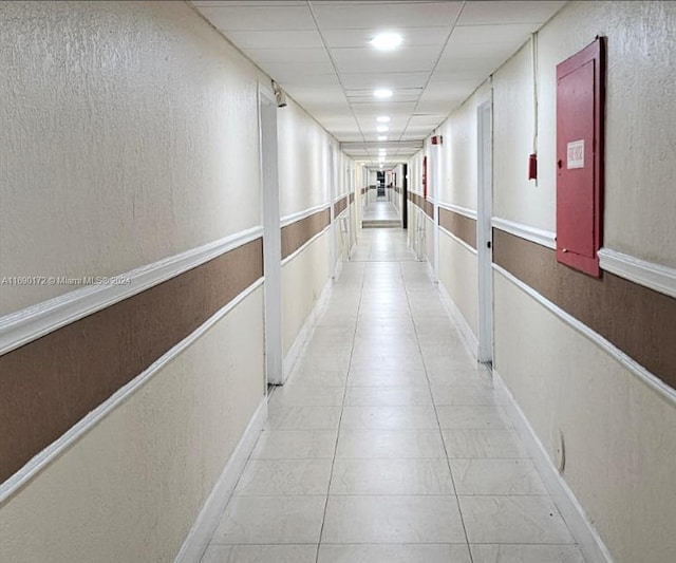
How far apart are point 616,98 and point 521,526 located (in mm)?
1829

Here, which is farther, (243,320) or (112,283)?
(243,320)

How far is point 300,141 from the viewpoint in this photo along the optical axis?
7.12 meters

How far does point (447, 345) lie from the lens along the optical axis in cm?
691

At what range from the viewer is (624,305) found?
2.46 m

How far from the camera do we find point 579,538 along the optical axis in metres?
3.11

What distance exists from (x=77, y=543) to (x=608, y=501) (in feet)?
5.86

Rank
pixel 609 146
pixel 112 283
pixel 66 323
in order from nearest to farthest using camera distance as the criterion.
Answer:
pixel 66 323
pixel 112 283
pixel 609 146

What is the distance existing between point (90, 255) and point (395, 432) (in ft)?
9.78

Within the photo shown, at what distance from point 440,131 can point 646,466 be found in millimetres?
7701

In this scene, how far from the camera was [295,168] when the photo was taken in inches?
267

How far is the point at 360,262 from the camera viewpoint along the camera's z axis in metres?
13.9

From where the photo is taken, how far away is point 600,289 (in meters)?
2.75

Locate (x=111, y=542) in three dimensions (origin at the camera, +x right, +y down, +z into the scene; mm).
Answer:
(-613, 705, 2104)

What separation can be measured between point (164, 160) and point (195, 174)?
448 millimetres

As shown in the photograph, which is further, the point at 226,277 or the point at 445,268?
the point at 445,268

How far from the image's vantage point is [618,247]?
8.39 ft

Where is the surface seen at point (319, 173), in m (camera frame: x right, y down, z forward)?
(-0.22, -1.27, 9.18)

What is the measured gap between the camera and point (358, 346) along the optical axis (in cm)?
696

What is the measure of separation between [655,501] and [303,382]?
3.76 metres

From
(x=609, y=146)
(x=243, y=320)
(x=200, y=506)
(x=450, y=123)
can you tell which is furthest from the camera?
(x=450, y=123)

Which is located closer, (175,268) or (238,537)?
(175,268)

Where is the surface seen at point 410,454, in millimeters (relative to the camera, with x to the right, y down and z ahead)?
(394, 944, 4238)
